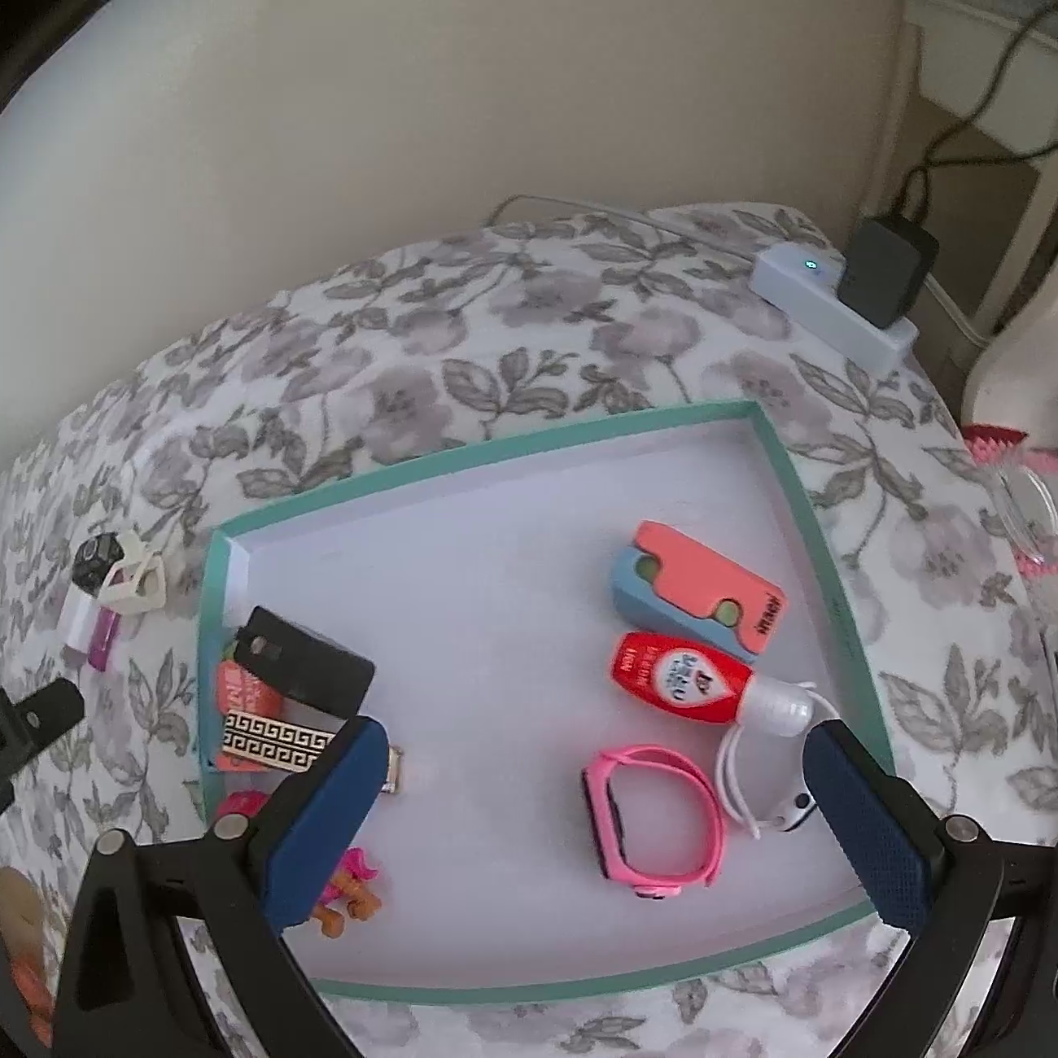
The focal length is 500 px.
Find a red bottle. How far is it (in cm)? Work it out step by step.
Location: (684, 677)
Edge pixels: (702, 721), (724, 652)
Span in the image = √((724 − 702)² + (721 − 652)²) = 72 px
Physical span ≈ 2.6 cm
Distance = focal length × physical span ÷ span in the image = 500 × 2.6 ÷ 72 = 18.1 cm
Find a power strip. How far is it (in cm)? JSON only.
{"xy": [793, 277], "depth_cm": 26.4}
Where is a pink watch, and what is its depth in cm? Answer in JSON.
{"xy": [607, 828], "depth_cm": 16.3}
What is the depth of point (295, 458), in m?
0.26
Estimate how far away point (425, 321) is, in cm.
30.0
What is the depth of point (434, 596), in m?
0.22
